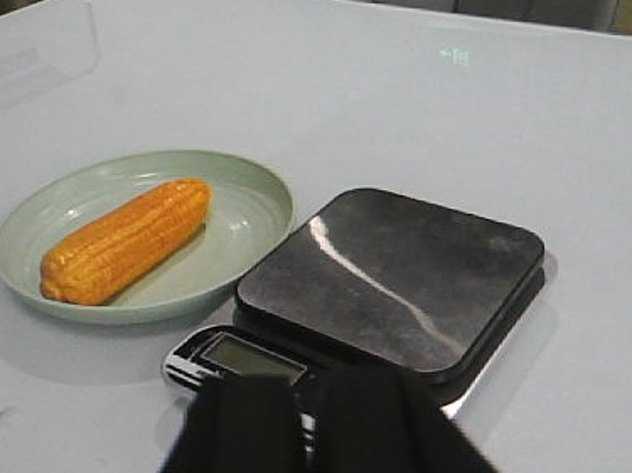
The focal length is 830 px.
Tell me which of the point at (440, 31) and the corn located at (125, 241) is more distant from the lens.

The point at (440, 31)

Tell me which of the scale located at (395, 271) and the point at (245, 179) is more distant from the lens.

The point at (245, 179)

Tell me which of the point at (128, 425) and the point at (96, 113) is more distant from the lens.

The point at (96, 113)

Tell me which of the point at (12, 24) and the point at (565, 51) is more distant from the lens.

The point at (12, 24)

How far away from the viewer does the point at (459, 32) sit?

894 millimetres

distance the corn located at (125, 241) and the point at (565, 51)

526 millimetres

